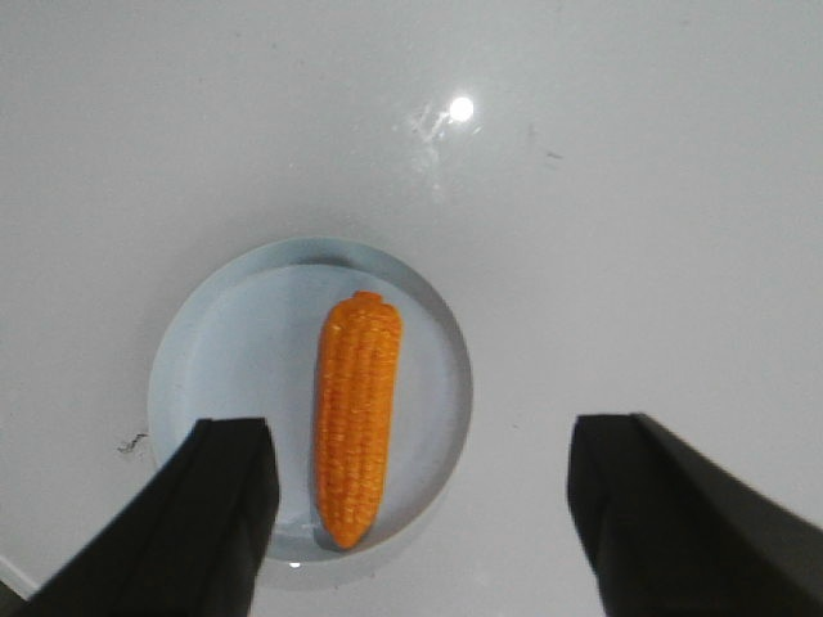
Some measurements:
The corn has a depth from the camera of 34.1 centimeters.
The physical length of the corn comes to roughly 13.7 centimeters.
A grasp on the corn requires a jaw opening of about 4.0 centimeters.
